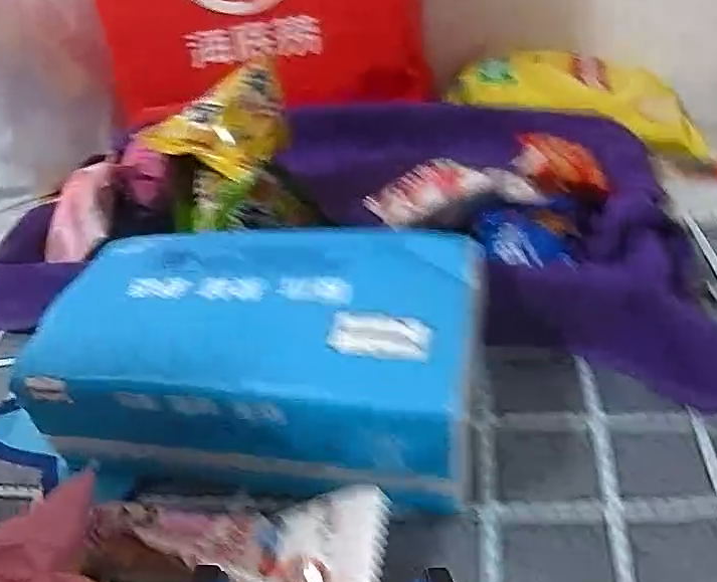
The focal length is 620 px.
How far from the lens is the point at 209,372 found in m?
0.172

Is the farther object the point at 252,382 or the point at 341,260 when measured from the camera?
the point at 341,260

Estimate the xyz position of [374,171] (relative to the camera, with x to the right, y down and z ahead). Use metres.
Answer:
(0.011, -0.077, 0.391)

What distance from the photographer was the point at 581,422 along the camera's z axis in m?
0.210

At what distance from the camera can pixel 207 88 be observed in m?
0.432

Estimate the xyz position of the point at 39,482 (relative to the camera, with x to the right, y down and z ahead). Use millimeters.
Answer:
(-126, 71, 213)

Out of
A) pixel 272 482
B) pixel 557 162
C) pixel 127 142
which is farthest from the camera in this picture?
pixel 127 142

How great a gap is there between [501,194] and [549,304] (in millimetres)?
87

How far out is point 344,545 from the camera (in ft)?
0.498

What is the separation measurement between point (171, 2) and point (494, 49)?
25.5 cm

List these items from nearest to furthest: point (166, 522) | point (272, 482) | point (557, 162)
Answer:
point (166, 522) < point (272, 482) < point (557, 162)

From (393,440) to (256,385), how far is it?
0.040 meters

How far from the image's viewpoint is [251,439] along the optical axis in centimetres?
17.7

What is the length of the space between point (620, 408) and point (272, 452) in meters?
0.129

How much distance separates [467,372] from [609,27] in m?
0.421

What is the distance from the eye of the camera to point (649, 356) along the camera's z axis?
0.220 metres

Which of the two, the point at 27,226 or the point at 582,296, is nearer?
the point at 582,296

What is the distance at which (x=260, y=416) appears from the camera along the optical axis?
16.9cm

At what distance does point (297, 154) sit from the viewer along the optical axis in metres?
0.421

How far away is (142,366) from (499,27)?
16.70 inches

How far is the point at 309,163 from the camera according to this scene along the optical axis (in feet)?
1.351

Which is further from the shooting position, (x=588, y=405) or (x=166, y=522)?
(x=588, y=405)

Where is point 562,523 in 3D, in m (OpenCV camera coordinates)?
(0.066, 0.070, 0.178)
